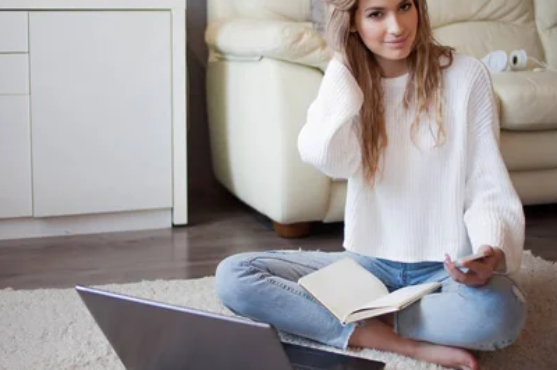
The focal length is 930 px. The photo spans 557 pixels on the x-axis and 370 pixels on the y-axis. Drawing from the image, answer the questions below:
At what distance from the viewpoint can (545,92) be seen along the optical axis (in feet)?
9.55

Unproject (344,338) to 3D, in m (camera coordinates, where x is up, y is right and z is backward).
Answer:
(-0.30, 0.13, -1.80)

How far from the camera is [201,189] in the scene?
3.58 meters

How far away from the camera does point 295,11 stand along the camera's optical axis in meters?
3.26

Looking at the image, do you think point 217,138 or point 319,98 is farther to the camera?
point 217,138

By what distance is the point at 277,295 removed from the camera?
5.88 ft

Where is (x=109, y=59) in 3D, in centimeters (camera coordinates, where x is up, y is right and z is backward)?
(38, -52, -285)

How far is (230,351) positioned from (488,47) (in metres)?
2.41

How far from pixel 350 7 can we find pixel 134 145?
1.34 meters

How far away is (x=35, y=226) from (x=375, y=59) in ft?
4.86

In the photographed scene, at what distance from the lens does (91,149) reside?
2872 mm

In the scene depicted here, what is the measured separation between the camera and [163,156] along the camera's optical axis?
2.94 metres

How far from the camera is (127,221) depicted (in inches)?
117

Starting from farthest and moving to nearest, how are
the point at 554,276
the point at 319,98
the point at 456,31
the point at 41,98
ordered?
the point at 456,31, the point at 41,98, the point at 554,276, the point at 319,98

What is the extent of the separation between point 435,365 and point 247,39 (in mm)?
1384

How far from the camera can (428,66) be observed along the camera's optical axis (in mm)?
1746

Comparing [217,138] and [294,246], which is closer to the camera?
[294,246]

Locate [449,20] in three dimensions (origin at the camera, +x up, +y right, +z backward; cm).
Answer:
(63, 65, -353)

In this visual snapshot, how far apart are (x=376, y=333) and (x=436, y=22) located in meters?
1.98

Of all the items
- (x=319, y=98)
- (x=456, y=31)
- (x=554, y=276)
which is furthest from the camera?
(x=456, y=31)

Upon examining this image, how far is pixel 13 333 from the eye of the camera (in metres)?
1.94

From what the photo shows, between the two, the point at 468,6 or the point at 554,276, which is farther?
the point at 468,6

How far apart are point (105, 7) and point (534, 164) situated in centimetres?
143
